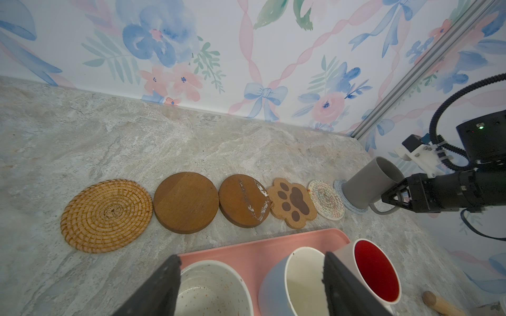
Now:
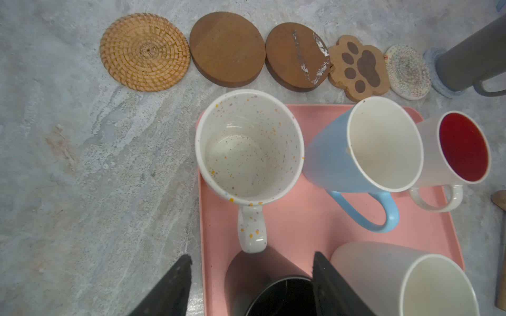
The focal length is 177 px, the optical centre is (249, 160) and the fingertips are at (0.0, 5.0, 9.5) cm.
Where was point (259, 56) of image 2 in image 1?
[214, 203]
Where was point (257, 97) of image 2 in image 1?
[209, 265]
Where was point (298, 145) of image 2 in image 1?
[247, 306]
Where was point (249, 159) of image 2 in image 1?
[206, 313]
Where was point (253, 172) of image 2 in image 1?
out of view
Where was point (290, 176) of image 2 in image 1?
out of view
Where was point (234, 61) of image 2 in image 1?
[193, 210]
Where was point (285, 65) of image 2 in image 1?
[235, 208]
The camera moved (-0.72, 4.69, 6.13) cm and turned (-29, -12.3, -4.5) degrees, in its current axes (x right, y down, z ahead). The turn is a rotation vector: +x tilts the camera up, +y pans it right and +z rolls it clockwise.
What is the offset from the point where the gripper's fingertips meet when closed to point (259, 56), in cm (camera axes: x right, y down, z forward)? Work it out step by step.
Match in image 1: (214, 203)
Lens distortion: small, but non-square pixels can throw off triangulation
Estimated depth ≈ 25.9 cm
Right of the camera ≈ 1.5 cm
Down from the camera ≈ -14.3 cm
Offset = (right, down, depth) − fingertips = (1.5, -14.3, 25.9) − (0.0, 5.0, 9.5) = (1.5, -19.3, 16.4) cm
Between the fingers? no
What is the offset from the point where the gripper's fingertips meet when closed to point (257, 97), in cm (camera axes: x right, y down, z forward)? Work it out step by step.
Match in image 1: (209, 265)
Lens distortion: small, but non-square pixels can throw off triangulation
Estimated depth ≈ 14.9 cm
Right of the camera ≈ 0.6 cm
Down from the camera ≈ -5.0 cm
Offset = (right, down, depth) − fingertips = (0.6, -5.0, 14.9) − (0.0, 5.0, 9.5) = (0.6, -10.0, 5.4) cm
Between the fingers? no
